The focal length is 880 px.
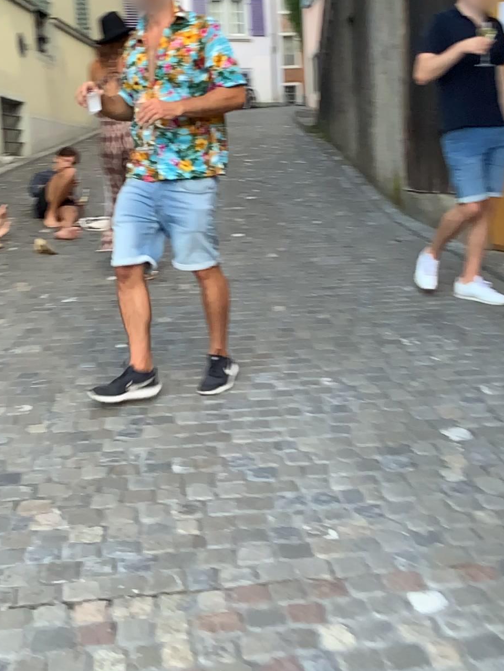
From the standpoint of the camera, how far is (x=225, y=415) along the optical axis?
3.49 metres

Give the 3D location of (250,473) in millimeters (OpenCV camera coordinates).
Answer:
(-6, 459, 3001)

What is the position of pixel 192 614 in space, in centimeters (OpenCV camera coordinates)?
(-15, 69, 225)

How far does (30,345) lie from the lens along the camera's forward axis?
430cm

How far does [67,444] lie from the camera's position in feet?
10.6

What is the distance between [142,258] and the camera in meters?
3.50

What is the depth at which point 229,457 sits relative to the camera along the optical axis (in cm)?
313

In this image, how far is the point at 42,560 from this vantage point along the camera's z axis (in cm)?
248

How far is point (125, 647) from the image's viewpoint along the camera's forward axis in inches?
83.7

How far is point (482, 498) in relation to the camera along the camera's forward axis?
2.79 metres

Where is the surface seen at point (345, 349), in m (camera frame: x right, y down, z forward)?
(0.44, 0.06, 4.21)

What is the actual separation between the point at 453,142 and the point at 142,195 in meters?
2.09

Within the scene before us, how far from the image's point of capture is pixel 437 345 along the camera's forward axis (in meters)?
4.24

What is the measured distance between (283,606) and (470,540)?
0.61 meters
